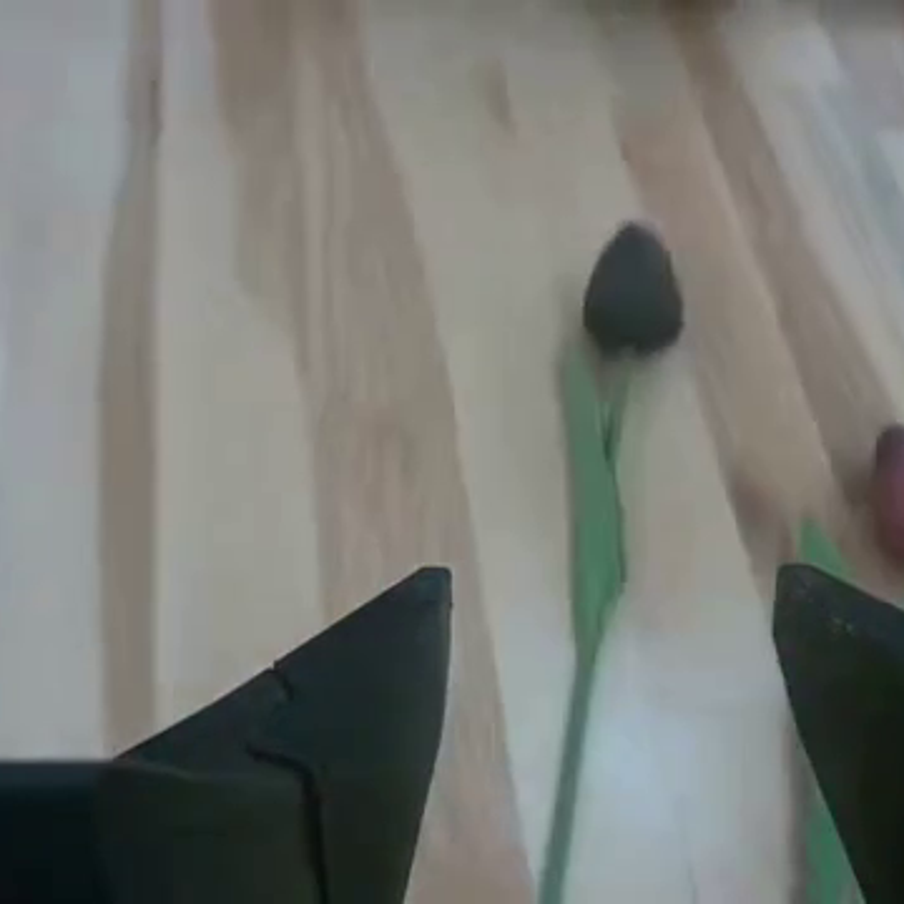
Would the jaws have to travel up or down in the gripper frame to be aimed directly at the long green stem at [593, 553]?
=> down
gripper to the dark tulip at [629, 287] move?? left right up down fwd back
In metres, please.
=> right by 0.019 / up by 0.013 / forward by 0.173
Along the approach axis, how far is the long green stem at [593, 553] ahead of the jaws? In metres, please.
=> 0.126
